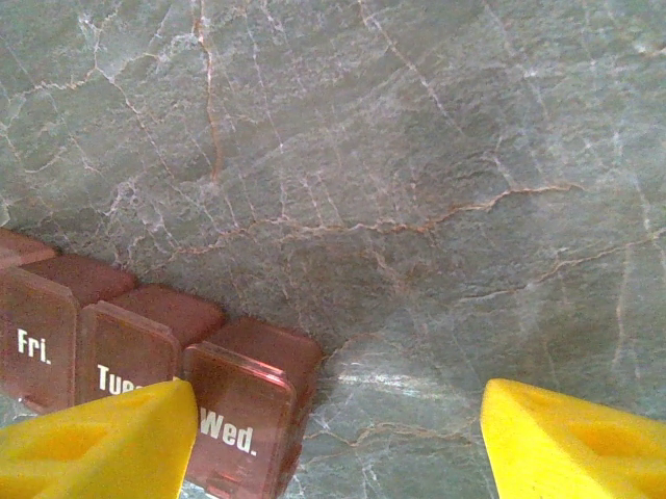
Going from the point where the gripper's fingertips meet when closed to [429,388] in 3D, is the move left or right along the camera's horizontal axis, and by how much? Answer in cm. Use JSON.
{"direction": "right", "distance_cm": 2.2}

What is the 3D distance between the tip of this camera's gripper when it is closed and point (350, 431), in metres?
0.02

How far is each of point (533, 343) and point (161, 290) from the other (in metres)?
0.10

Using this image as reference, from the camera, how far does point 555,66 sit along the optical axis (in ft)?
0.25

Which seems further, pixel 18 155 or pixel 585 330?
pixel 18 155

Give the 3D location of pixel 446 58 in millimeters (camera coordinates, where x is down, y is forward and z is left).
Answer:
(-38, 82, -22)

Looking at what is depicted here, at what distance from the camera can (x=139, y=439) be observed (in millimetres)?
69

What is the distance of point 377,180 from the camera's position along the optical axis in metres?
0.09

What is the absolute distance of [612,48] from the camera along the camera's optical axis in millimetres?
74

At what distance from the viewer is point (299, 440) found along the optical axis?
9.8 centimetres

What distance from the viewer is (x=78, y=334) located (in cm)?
9.8

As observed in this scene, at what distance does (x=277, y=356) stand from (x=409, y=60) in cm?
7.1

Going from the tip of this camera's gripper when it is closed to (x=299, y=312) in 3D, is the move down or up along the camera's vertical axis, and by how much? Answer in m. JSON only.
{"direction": "up", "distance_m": 0.018}

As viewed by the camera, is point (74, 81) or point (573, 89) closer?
point (573, 89)

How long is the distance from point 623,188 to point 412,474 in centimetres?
8.5

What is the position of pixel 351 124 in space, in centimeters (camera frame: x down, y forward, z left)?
(-2.7, 9.0, -0.3)

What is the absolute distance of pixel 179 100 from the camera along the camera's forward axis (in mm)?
101

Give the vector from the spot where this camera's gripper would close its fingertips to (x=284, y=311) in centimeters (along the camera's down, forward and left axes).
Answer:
(-1.8, 1.3, 1.4)

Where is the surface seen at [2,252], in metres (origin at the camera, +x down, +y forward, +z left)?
(0.002, 0.111, 0.093)

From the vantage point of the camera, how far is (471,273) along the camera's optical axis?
0.297 feet

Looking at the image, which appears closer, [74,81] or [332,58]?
[332,58]

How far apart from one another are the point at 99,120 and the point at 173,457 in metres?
0.09

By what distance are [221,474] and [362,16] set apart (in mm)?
108

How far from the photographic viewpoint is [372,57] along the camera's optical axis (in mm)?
86

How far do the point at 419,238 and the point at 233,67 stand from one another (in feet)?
0.19
